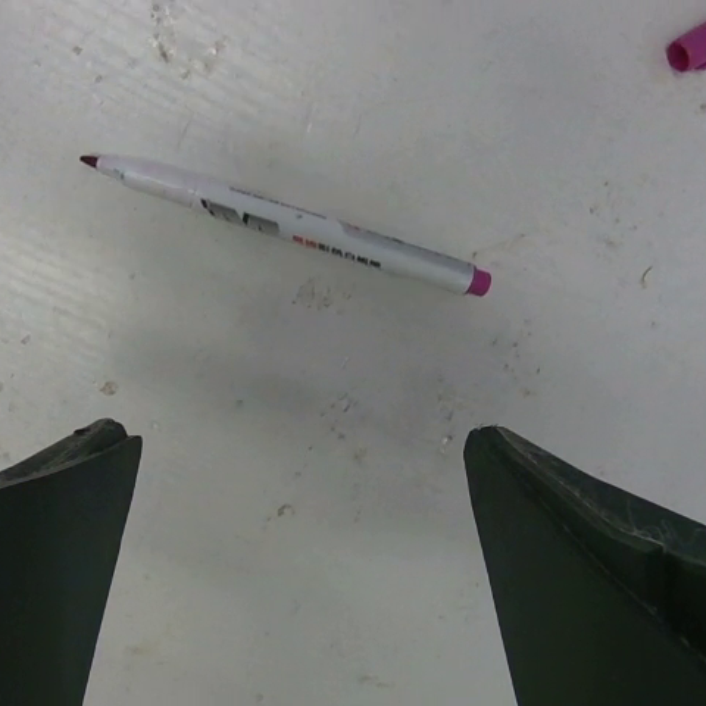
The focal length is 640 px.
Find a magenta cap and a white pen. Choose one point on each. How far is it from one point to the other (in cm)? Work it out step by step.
Magenta cap: at (690, 44), depth ≈ 19.9 cm
White pen: at (184, 187), depth ≈ 19.4 cm
Offset across the image ≈ 16.5 cm
Depth offset = 19.9 - 19.4 = 0.5 cm
Total distance = sqrt(offset across the image^2 + depth offset^2) = sqrt(16.5^2 + 0.5^2) = 16.5 cm
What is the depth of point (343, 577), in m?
0.250
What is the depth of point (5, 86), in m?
0.182
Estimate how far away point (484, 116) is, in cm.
20.4
